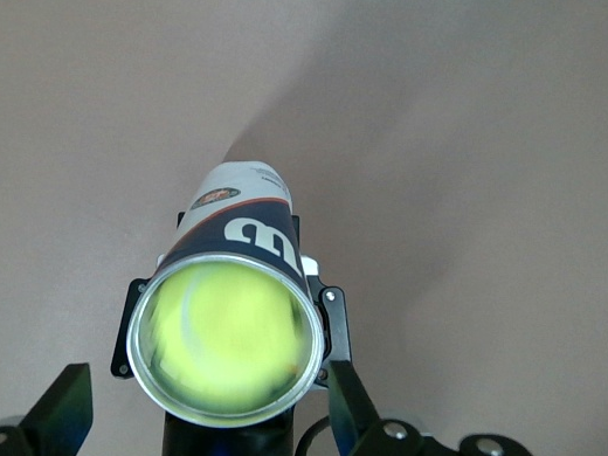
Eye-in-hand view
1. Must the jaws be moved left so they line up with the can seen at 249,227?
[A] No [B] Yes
A
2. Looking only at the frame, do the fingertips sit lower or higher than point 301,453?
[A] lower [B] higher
B
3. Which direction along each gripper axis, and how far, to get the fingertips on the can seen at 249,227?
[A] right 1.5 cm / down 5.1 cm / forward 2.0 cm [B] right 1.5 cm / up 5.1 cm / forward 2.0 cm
B
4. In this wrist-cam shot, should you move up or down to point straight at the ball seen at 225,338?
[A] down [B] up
B
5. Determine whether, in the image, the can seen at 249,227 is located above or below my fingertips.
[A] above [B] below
A
